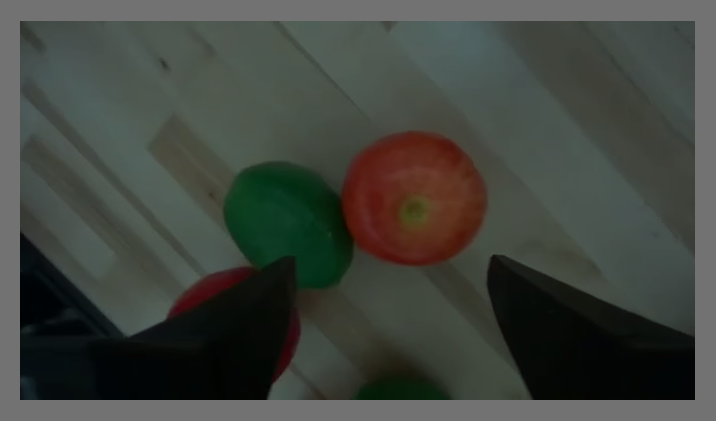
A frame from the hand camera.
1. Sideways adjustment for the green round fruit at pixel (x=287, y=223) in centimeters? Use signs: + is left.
4.8
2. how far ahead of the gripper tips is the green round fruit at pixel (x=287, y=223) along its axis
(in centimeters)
7.0
